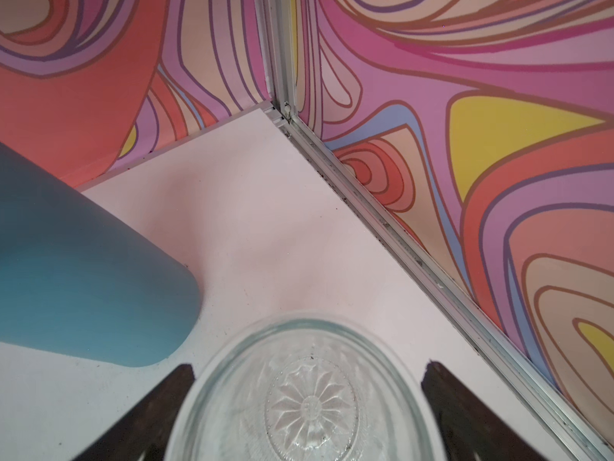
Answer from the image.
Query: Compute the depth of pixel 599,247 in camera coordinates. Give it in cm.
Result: 17.7 cm or so.
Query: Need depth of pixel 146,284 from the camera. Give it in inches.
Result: Around 7.3 in.
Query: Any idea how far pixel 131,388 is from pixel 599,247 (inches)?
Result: About 15.5 in.
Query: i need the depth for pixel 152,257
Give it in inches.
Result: Roughly 7.9 in.
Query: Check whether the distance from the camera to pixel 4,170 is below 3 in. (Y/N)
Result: N
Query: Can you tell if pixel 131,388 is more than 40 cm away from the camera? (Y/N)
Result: N
